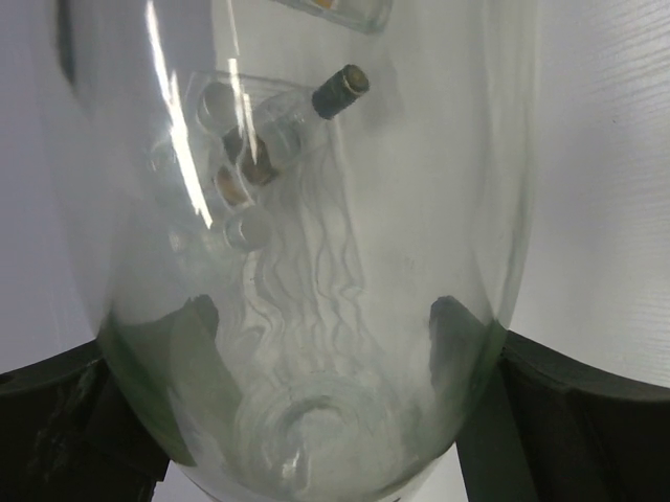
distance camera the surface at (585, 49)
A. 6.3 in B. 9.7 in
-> B
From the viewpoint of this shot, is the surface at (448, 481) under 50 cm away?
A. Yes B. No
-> A
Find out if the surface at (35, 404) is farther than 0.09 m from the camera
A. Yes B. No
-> B
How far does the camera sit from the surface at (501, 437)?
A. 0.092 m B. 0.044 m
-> A
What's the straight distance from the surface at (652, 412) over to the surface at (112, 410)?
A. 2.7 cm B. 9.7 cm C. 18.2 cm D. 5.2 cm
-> B
